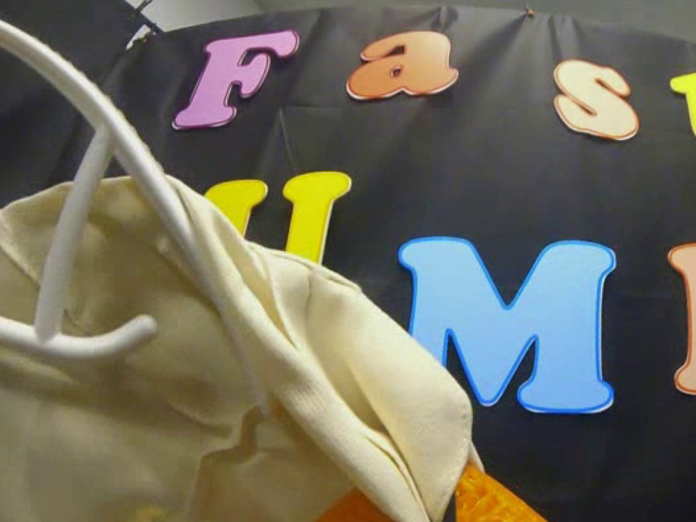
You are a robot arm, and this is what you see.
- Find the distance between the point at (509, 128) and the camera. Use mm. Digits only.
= 682
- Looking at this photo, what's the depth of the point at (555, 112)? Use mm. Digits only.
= 674
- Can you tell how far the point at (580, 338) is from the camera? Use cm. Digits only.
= 53.9
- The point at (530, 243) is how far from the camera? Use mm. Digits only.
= 605
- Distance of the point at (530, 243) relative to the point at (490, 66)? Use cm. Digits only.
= 44.2
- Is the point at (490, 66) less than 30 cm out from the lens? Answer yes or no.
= No.
